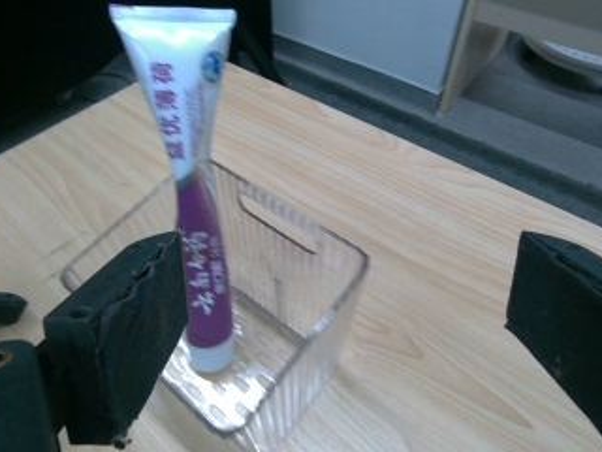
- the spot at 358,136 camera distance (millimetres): 408
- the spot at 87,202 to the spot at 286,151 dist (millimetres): 182
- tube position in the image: 194,234
